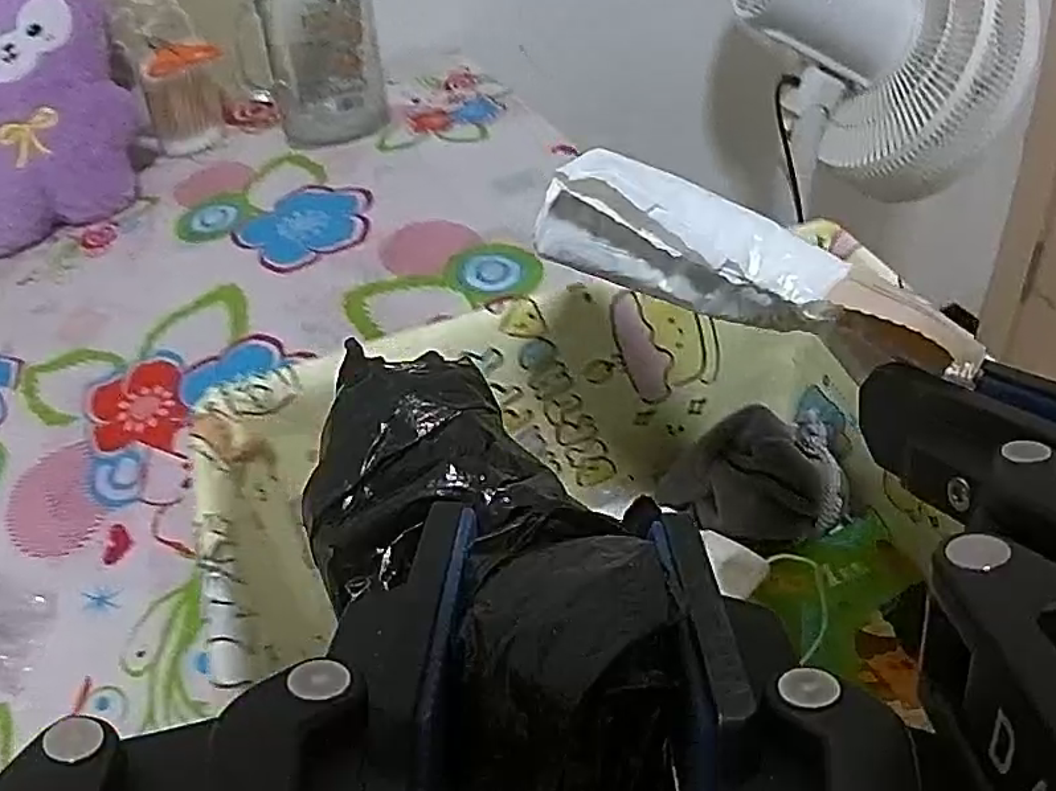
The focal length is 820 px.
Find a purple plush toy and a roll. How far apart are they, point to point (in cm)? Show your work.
Purple plush toy: at (36, 94), depth ≈ 43.5 cm
Roll: at (678, 241), depth ≈ 14.0 cm
Offset in the image plane ≈ 37.9 cm
Depth offset = 43.5 - 14.0 = 29.5 cm
Straight-line distance = sqrt(offset in the image plane^2 + depth offset^2) = sqrt(37.9^2 + 29.5^2) = 48.0 cm
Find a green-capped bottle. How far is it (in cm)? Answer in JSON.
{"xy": [315, 15], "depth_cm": 47.9}
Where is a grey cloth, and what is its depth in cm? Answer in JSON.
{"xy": [756, 467], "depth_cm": 21.6}
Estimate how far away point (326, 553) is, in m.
0.128
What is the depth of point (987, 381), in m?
0.122
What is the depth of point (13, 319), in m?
0.397
